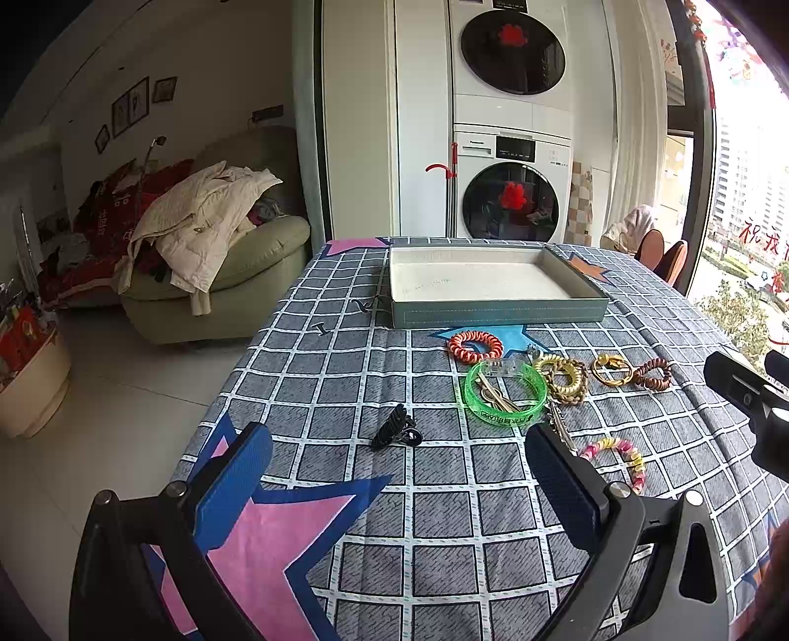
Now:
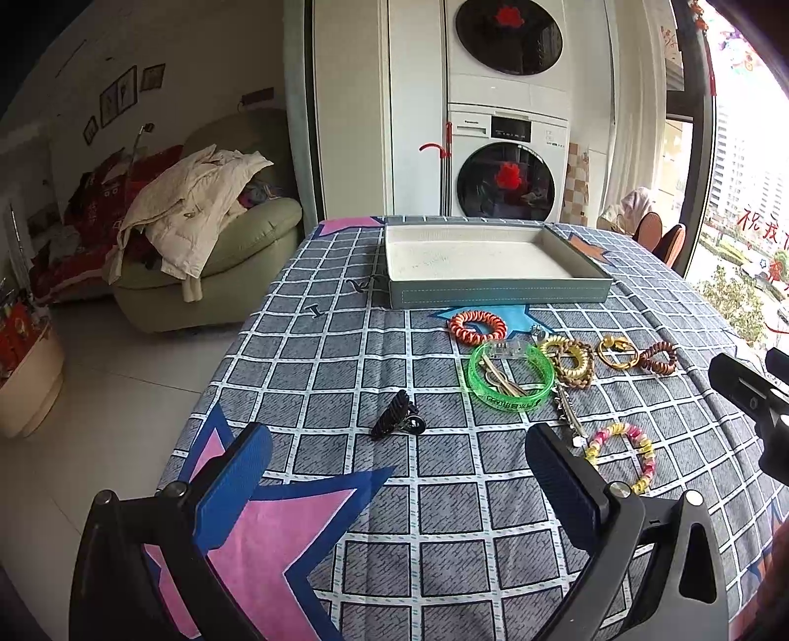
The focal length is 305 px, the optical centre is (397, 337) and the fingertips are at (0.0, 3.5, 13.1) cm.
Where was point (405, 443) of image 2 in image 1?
[402, 454]
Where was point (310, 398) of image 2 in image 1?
[315, 410]
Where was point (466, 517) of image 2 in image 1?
[457, 523]
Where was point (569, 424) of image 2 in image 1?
[560, 438]
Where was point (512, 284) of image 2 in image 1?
[511, 305]
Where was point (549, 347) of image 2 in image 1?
[543, 366]
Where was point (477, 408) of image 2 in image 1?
[471, 423]
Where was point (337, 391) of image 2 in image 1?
[340, 405]
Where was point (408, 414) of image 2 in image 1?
[405, 427]
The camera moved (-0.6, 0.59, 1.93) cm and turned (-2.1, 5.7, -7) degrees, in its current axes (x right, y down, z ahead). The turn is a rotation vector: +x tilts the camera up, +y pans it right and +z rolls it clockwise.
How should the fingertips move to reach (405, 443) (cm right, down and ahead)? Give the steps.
Match in image 1: (402, 454)
Lens distortion: too large to triangulate
Estimated depth: about 20.3 cm
Right of the camera: about 0.6 cm
Down from the camera: about 7.4 cm
Offset = (right, down, depth) - fingertips = (0.6, 7.4, 20.3) - (0.0, 3.5, 13.1) = (0.6, 3.9, 7.2) cm
Is that point where the fingertips would close? no
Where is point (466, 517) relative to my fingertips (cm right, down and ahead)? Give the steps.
Match in image 1: (457, 523)
Lens distortion: too large to triangulate
Estimated depth: about 15.9 cm
Right of the camera: about 4.2 cm
Down from the camera: about 11.0 cm
Offset = (right, down, depth) - fingertips = (4.2, 11.0, 15.9) - (0.0, 3.5, 13.1) = (4.2, 7.5, 2.8) cm
Is that point where the fingertips would close? no
